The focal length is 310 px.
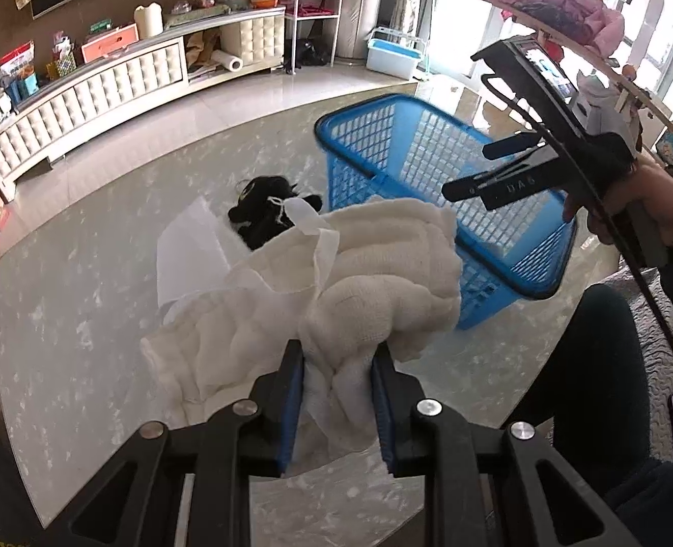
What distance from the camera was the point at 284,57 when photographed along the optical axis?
4.957ft

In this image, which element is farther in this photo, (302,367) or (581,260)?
(581,260)

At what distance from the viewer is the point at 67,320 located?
0.270 m

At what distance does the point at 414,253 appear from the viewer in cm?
12.3

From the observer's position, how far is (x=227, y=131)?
47.8 cm

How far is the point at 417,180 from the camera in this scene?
1.347ft

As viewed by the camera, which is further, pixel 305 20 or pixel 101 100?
pixel 305 20

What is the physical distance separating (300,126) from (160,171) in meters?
0.251

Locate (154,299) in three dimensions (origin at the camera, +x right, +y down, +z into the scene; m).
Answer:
(-0.203, 0.030, 0.306)

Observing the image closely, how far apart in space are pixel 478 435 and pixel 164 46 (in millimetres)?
1665

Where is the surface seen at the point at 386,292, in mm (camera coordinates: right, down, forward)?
(17, 7, 108)

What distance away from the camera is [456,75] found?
1.732 metres

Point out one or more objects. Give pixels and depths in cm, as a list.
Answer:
- bundled white cloth (371,272): 12.0 cm
- tabletop (76,292): 29.1 cm

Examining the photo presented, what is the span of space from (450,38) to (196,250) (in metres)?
2.231

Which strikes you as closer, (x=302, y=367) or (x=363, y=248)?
(x=302, y=367)

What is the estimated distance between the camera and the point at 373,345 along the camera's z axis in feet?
0.345

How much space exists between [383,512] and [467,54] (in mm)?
2311

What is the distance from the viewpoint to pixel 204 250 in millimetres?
295
